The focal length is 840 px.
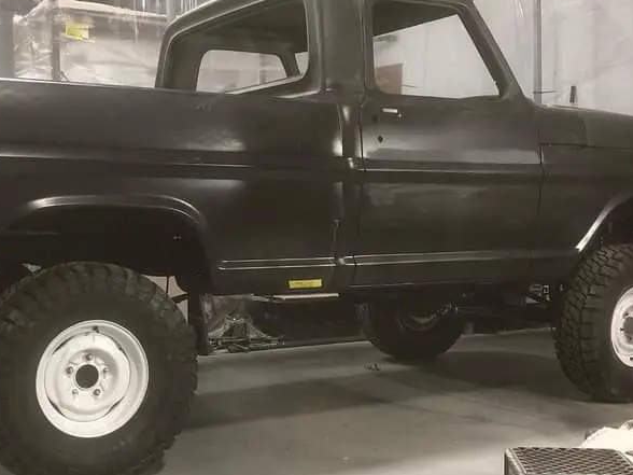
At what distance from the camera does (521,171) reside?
4.45 metres

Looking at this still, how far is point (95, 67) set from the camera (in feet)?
19.1

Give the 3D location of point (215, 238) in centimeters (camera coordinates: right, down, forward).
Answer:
(-42, 0, 346)

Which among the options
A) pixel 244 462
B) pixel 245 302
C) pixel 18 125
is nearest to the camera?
pixel 18 125

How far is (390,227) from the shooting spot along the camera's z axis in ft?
13.0

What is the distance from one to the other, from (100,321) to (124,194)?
1.64ft

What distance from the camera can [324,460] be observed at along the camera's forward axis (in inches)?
147

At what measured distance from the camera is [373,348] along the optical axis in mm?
6843

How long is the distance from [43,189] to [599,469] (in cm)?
208

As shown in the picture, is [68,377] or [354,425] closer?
[68,377]

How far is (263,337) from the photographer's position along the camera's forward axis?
6771mm

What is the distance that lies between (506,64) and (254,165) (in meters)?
1.64

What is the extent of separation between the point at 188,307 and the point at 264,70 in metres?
2.41

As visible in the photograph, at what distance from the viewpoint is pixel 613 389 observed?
15.5 feet

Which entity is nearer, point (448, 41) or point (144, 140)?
point (144, 140)

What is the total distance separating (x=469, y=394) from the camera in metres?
5.14

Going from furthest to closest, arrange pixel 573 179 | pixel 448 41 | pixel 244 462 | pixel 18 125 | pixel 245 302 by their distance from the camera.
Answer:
pixel 448 41, pixel 245 302, pixel 573 179, pixel 244 462, pixel 18 125

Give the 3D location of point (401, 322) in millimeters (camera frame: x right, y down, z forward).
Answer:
(589, 600, 6037)

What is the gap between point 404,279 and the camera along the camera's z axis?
4074 mm

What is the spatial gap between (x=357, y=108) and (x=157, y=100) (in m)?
0.99

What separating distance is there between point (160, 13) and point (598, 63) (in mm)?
4141

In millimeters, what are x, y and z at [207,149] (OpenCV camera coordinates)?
(-442, -356, 3367)

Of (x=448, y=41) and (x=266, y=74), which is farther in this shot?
(x=448, y=41)
